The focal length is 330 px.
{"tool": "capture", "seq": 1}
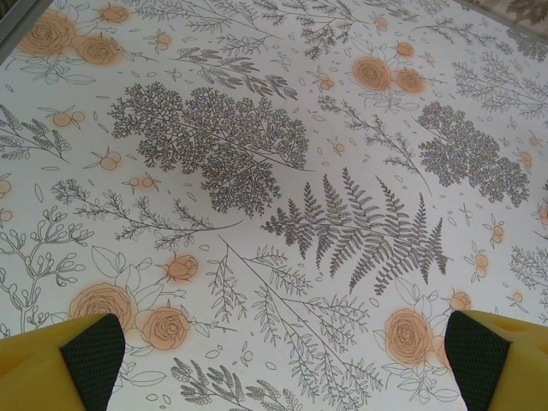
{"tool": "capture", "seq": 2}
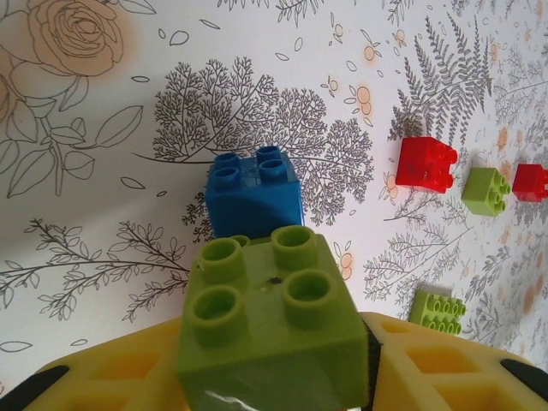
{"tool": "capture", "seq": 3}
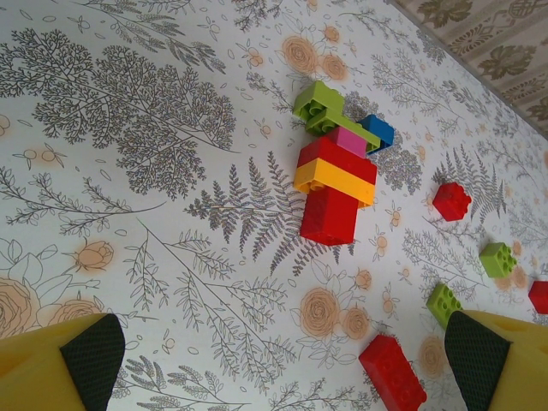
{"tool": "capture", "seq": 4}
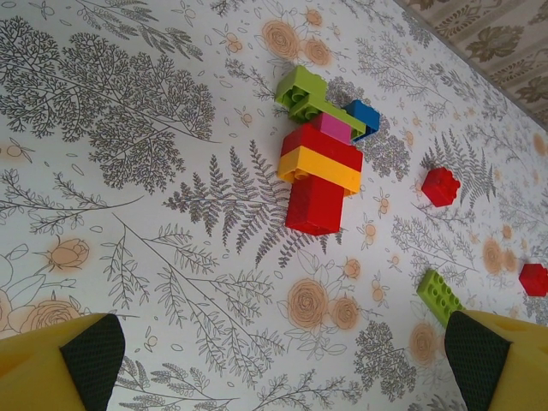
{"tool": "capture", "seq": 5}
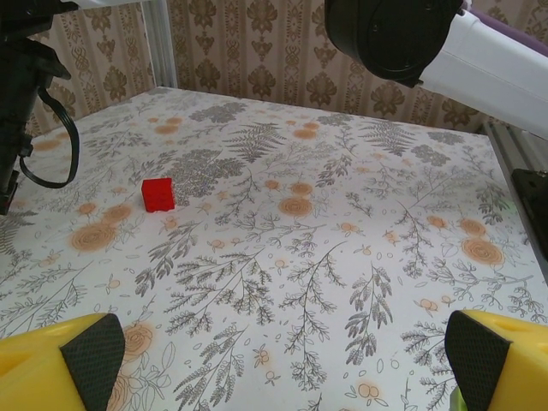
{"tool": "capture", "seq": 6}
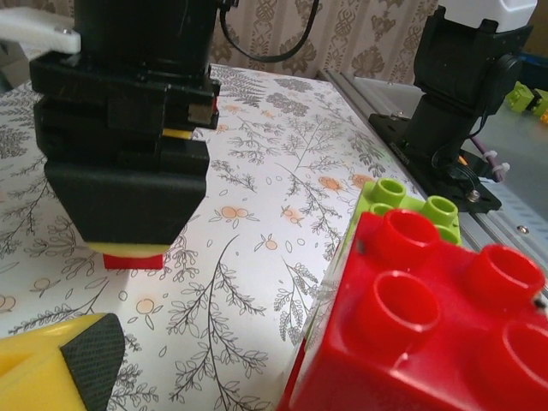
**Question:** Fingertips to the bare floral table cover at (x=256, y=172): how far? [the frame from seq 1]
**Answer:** About 181 millimeters.

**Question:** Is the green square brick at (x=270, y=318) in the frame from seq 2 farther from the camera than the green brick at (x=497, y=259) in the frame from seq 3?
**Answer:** No.

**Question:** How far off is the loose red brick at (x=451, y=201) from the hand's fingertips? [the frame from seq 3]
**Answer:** About 333 millimeters.

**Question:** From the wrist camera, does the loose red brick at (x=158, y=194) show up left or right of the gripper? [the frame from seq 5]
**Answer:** Left.

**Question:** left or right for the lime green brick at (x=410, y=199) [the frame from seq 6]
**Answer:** Right.

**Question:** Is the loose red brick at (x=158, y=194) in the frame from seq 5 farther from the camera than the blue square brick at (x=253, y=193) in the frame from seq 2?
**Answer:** Yes.

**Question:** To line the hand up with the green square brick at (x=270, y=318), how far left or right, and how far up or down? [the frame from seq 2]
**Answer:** Left: 3 millimeters and up: 23 millimeters.

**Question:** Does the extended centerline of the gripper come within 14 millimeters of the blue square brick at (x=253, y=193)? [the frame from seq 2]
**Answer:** No.

